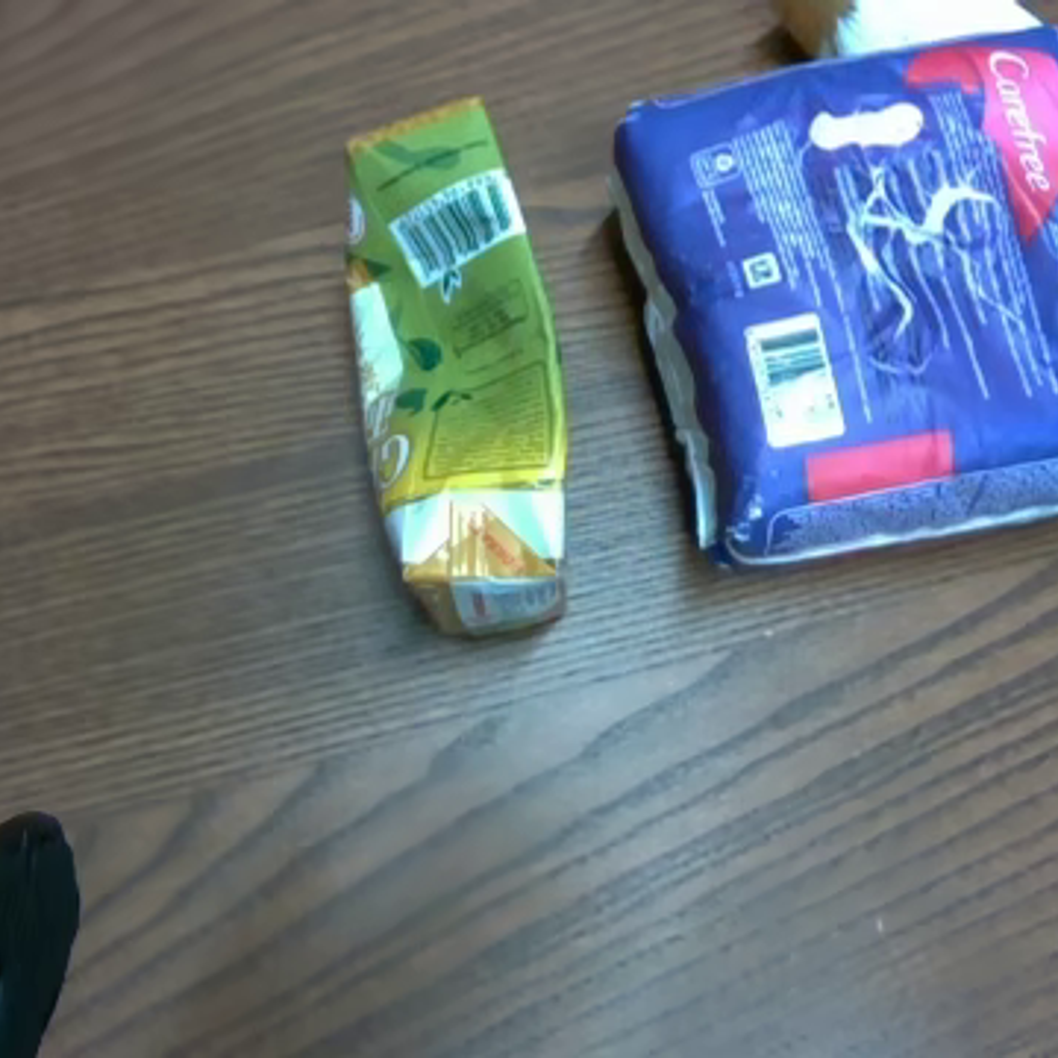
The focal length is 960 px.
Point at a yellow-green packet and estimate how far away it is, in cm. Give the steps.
Location: (454, 324)
Endpoints: (428, 114), (490, 630)
Size in pixels = √((490 - 428)² + (630 - 114)²) = 520 px
Real size ≈ 13.5 cm
Distance = focal length × real size / size in pixels = 960 × 13.5 / 520 = 24.9 cm
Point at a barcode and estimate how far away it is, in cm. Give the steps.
Location: (468, 218)
Endpoints: (440, 191), (477, 254)
Size in pixels = √((477 - 440)² + (254 - 191)²) = 73 px
Real size ≈ 1.9 cm
Distance = focal length × real size / size in pixels = 960 × 1.9 / 73 = 25.0 cm
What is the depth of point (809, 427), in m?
0.237
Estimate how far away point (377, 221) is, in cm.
25.5
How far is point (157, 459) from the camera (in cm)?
28.3
